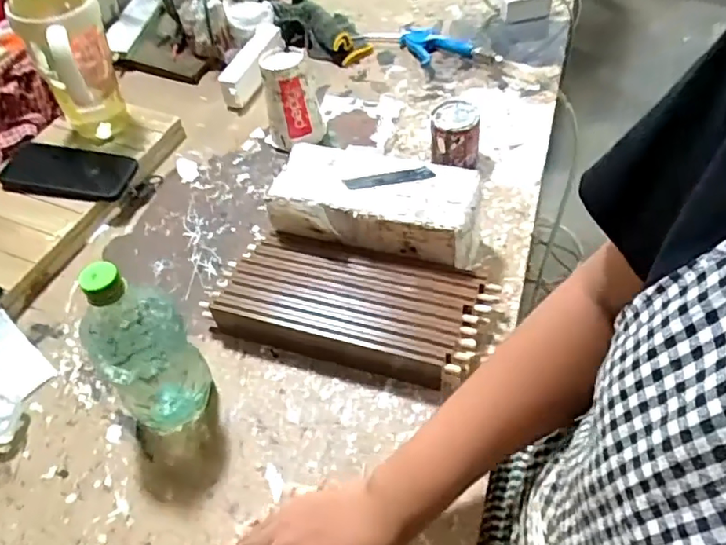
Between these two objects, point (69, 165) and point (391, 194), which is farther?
point (69, 165)

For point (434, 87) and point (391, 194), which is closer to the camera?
point (391, 194)

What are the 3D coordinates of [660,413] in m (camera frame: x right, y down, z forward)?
(0.119, 0.057, 0.232)

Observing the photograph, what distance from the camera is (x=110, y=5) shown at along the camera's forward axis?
1135mm

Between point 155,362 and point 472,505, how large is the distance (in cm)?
30.6

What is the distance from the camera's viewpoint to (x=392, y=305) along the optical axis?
1.989 feet

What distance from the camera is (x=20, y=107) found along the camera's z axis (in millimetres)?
898

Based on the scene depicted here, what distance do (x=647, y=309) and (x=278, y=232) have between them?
487 millimetres

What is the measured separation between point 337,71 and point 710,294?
36.09 inches

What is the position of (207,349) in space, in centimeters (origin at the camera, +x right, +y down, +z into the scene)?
(-17.5, 8.6, 65.2)

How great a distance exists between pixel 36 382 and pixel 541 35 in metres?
0.991

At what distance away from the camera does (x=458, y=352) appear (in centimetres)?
57.1

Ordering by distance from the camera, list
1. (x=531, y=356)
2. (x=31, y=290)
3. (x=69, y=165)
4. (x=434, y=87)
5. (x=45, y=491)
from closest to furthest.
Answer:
1. (x=531, y=356)
2. (x=45, y=491)
3. (x=31, y=290)
4. (x=69, y=165)
5. (x=434, y=87)

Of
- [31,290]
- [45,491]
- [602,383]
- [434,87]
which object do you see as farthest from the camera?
[434,87]

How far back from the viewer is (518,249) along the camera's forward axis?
705 mm

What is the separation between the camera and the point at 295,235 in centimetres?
68.2

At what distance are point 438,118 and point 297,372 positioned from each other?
39.4 cm

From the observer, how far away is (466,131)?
761 millimetres

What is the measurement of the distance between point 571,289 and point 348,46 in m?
0.798

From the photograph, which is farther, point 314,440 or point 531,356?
point 314,440

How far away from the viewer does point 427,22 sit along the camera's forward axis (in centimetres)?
114.4

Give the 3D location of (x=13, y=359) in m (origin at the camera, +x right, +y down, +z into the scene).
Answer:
(-0.391, 0.097, 0.648)

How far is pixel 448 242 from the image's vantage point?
1.983 ft
